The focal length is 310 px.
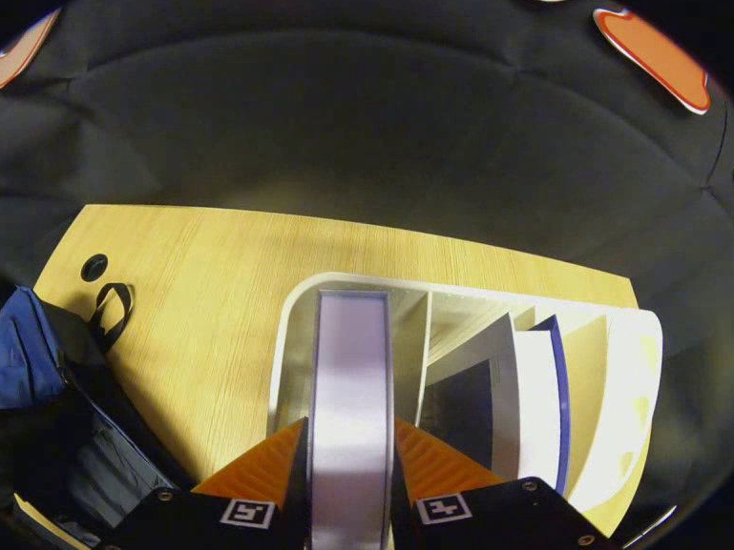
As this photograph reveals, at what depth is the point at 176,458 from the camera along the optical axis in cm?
22.6

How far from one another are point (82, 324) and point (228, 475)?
1.101 ft

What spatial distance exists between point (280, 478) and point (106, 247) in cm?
48.6

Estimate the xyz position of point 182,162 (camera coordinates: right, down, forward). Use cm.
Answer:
(-20.4, -15.0, 27.7)

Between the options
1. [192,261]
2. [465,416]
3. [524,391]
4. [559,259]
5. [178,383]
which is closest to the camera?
[524,391]

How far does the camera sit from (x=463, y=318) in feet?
0.723

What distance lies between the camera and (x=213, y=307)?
1.105 feet

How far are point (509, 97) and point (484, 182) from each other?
124mm

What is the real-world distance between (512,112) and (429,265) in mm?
267

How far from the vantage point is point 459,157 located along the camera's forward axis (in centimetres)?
25.3

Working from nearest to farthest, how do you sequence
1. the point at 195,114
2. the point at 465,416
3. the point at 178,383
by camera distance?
the point at 465,416 → the point at 195,114 → the point at 178,383

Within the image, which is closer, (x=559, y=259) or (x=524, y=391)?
(x=524, y=391)

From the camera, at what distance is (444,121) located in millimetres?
211

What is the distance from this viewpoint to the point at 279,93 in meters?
0.191

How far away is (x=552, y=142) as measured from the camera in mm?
203

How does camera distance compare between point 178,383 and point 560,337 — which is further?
point 178,383

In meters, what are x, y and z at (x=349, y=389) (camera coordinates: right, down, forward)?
(-0.006, 0.048, 0.105)

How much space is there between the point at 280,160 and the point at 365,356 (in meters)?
0.258

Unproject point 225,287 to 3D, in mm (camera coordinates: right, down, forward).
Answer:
(-178, 16, 353)

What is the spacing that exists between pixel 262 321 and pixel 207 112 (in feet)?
0.872

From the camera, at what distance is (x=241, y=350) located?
31.6 centimetres

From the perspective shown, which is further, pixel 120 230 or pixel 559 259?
pixel 559 259

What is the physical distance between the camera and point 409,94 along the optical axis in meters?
0.188
